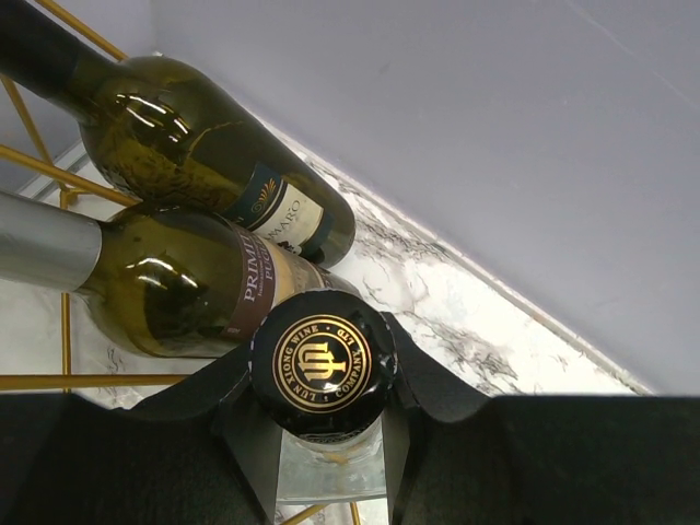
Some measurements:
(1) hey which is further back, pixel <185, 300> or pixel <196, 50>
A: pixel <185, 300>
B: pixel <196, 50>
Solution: B: pixel <196, 50>
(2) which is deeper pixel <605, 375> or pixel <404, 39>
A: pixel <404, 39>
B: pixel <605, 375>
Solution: B: pixel <605, 375>
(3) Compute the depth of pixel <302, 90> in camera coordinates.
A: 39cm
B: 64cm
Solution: A: 39cm
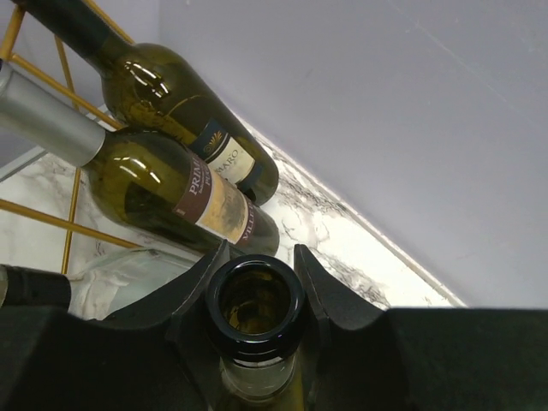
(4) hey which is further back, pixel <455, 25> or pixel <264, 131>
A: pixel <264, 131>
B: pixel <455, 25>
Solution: A: pixel <264, 131>
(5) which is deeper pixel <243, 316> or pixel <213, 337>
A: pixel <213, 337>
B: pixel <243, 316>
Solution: B: pixel <243, 316>
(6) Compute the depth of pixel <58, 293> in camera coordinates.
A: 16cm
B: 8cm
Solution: A: 16cm
